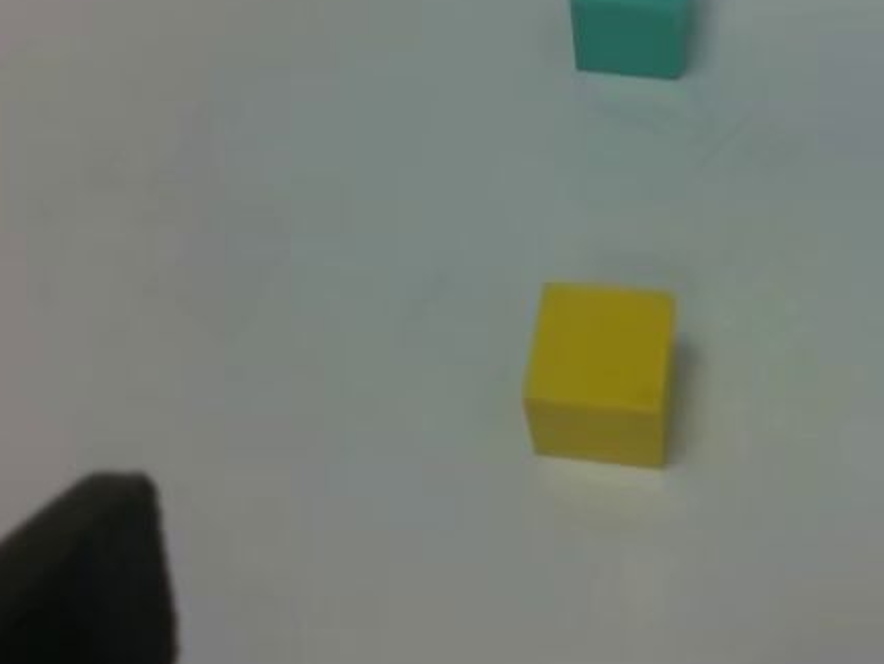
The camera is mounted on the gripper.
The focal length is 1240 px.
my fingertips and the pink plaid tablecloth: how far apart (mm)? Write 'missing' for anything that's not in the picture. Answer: missing
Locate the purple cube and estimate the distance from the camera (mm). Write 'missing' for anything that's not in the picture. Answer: missing
